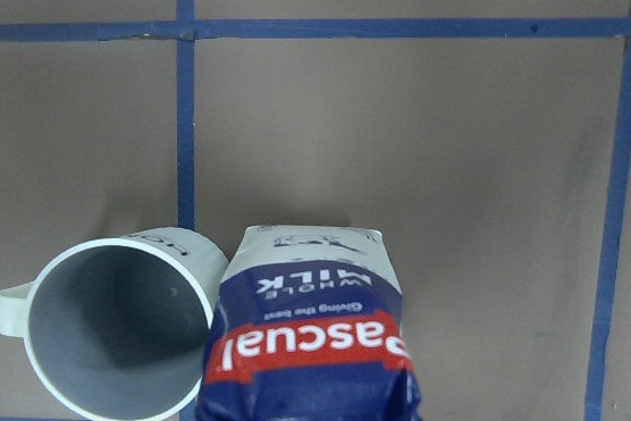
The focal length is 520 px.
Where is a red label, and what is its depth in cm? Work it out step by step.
Position in the image: (367, 337)
Edge pixels: (211, 353), (402, 340)
Span in the image = √((402 − 211)² + (353 − 340)²) = 191 px
Physical span ≈ 5.6 cm
Depth = focal length × physical span ÷ span in the image = 520 × 5.6 ÷ 191 = 15.2 cm
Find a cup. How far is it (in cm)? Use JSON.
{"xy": [112, 320], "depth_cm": 29.7}
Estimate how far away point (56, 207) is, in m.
0.310
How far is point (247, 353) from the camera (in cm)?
15.0
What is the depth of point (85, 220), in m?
0.310
